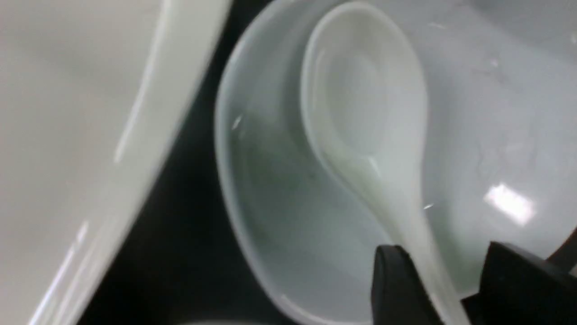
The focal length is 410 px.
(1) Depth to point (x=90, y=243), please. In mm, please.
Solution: 153
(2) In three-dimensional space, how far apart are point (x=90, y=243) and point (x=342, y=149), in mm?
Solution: 100
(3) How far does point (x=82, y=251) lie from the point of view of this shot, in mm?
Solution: 154
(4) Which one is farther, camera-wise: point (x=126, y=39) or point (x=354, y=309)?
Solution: point (x=354, y=309)
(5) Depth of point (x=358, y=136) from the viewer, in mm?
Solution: 152
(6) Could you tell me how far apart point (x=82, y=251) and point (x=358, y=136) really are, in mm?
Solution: 112
